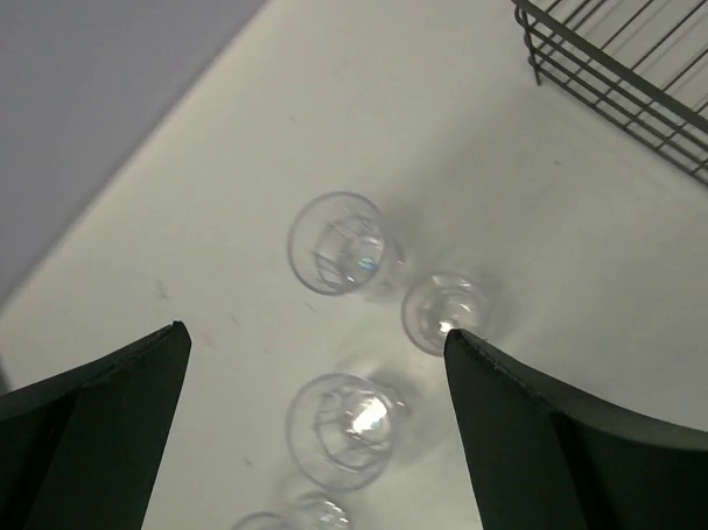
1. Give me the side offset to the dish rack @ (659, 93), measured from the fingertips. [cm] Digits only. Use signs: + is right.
+20.6
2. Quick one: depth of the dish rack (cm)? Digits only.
28.1
